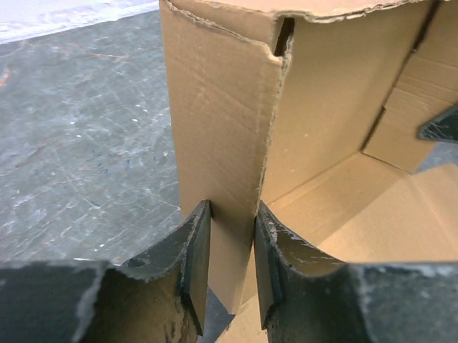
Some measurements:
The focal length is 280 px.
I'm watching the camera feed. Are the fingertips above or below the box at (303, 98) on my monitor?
below
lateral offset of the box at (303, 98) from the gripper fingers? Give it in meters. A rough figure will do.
0.05 m right
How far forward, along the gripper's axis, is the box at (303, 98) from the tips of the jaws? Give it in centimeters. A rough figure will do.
9 cm
